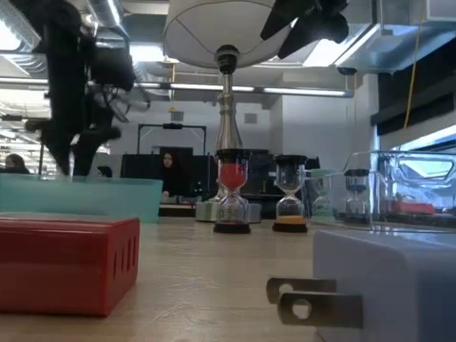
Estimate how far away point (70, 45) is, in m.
0.52
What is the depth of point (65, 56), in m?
0.47
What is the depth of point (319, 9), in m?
0.43
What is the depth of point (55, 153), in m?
0.54
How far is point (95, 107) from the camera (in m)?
0.53
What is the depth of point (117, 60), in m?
0.51
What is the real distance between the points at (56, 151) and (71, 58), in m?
0.16
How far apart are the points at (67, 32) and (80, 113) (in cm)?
12.3
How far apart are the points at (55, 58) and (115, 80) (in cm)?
9.3
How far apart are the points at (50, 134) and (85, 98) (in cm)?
9.0
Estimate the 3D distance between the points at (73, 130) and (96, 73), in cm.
9.9
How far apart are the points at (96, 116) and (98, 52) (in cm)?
10.3
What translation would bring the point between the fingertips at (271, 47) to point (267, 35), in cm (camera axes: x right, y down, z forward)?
-1.3, -0.1, -3.5
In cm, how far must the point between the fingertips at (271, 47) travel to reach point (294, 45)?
4.2
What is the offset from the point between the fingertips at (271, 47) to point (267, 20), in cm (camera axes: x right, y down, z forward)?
-1.4, -2.0, -3.8
